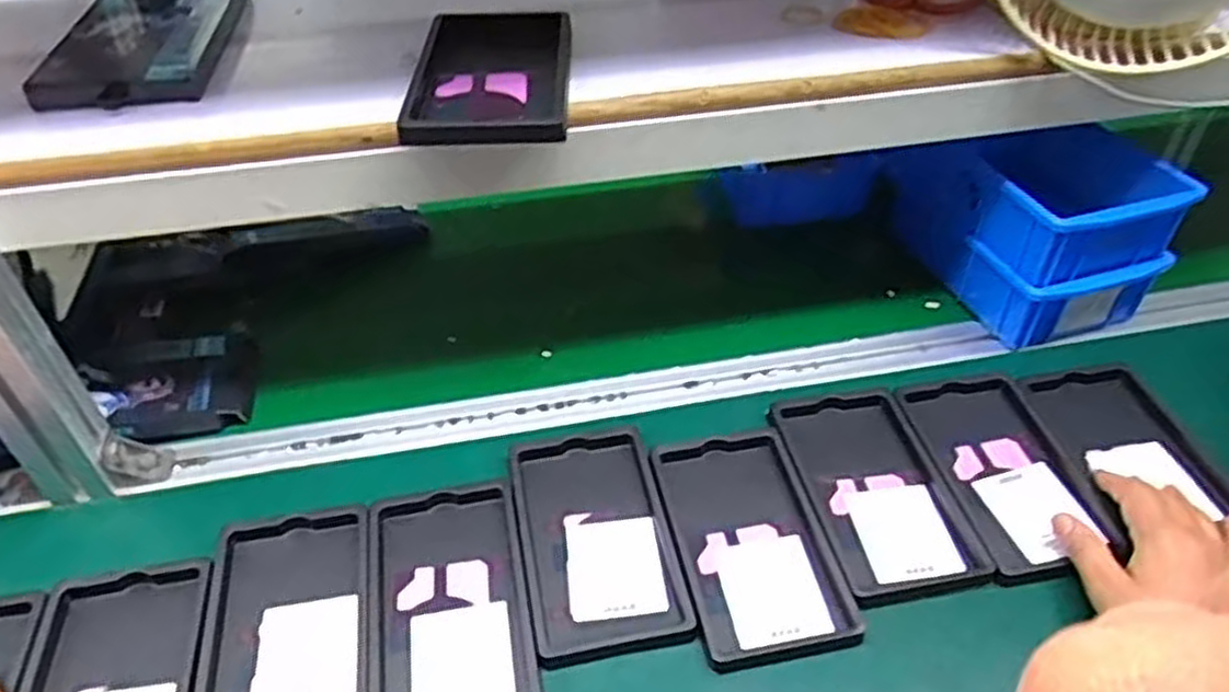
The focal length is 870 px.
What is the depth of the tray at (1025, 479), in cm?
58.5
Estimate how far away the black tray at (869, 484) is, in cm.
57.5
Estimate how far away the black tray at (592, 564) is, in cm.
55.1
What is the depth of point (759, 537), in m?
0.538
